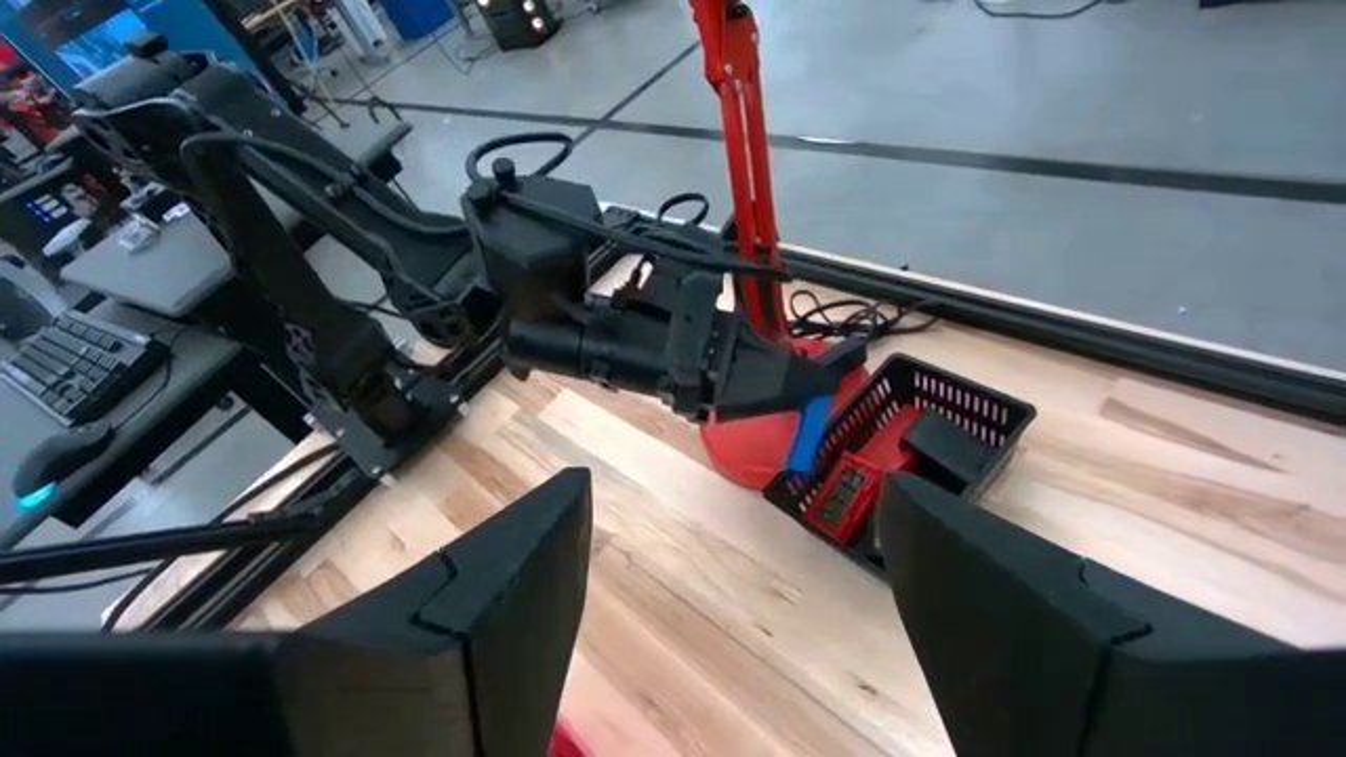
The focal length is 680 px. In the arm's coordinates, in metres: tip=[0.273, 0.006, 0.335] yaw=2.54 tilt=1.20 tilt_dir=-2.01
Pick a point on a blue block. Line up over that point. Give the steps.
Blue block: at (810, 434)
Going straight down, the gripper lands: below the image
Error right in the image ~ -0.020 m
Error up in the image ~ 0.227 m
Image right, in the arm's axes = (cos(yaw), sin(yaw)) = (cos(2.54), sin(2.54)) = (-0.824, 0.566)
Image up, in the arm's axes = (-sin(yaw), cos(yaw)) = (-0.566, -0.824)
Move = error right * image right + error up * image up = -0.020 * (-0.824, 0.566) + 0.227 * (-0.566, -0.824) = (-0.112, -0.198) m
Goal = tip + move = (0.273, 0.006) + (-0.112, -0.198) = (0.161, -0.192) m
Length of the move = sqrt((-0.112)**2 + (-0.198)**2) = 0.227 m
Lined up to begin with (within 0.02 m)? 0.227 >= 0.02, so no
